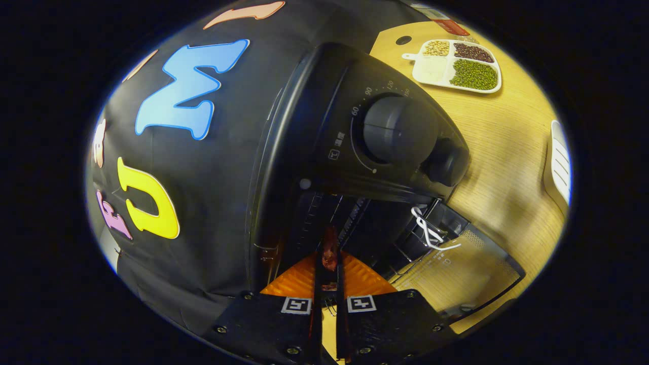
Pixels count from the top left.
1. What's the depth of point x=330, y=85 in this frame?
About 2.0 inches
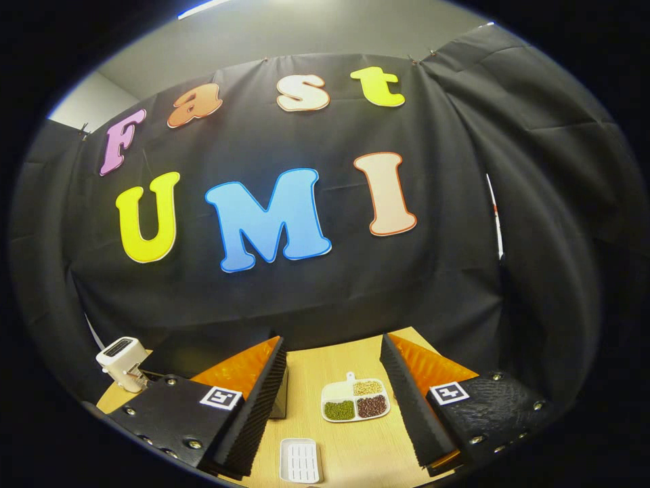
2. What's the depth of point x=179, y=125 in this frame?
About 21.5 inches
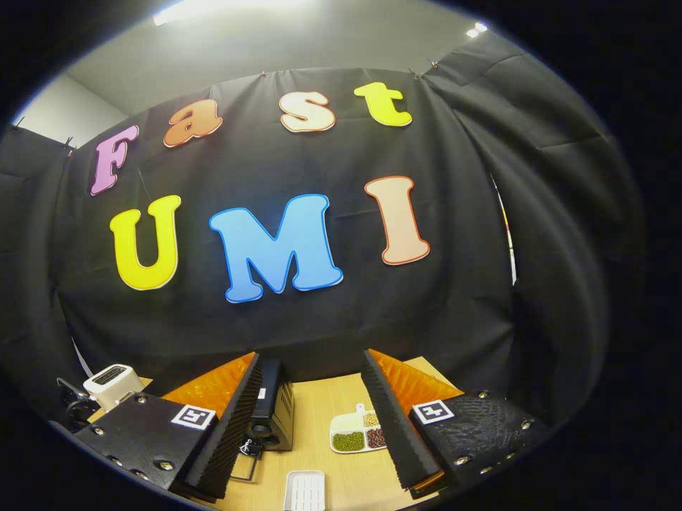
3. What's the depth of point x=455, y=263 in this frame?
About 28.4 inches
